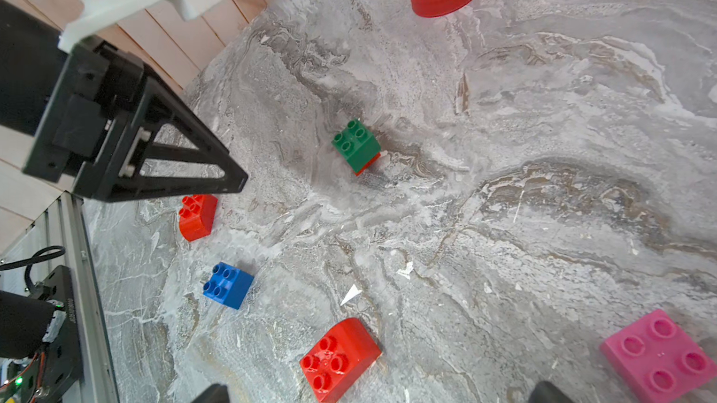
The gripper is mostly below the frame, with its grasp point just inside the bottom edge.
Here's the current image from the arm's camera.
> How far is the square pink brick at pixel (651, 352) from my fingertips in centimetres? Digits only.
14.7
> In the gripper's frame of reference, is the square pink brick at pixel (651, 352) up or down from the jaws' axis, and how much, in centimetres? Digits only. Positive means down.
3.6
